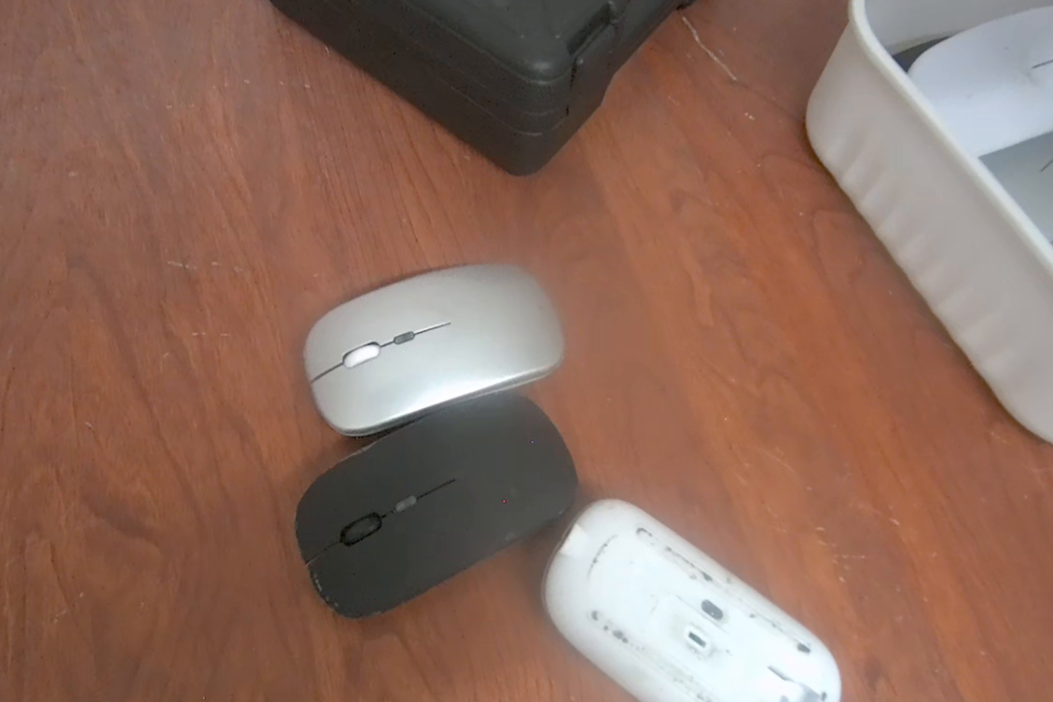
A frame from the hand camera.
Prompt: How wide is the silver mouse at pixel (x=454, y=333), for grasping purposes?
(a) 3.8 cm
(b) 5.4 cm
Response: b

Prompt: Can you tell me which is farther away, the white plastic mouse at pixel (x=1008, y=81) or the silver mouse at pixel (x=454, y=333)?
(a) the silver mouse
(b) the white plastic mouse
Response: b

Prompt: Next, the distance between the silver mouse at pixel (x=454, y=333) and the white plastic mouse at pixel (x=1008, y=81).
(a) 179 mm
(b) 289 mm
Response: b

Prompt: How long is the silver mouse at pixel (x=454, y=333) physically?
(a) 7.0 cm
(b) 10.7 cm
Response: b

